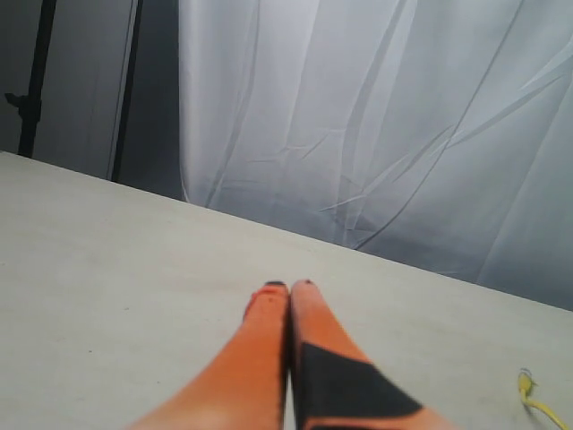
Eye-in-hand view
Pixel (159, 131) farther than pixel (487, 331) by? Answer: 0.431 m.
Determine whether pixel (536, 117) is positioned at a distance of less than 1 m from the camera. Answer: Yep.
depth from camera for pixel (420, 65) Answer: 0.697 m.
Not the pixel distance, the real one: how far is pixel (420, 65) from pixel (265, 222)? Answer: 0.370 m.
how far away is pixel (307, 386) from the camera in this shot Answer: 0.075 m.
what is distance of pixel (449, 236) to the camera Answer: 0.798 m.
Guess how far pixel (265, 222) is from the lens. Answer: 0.803 m.
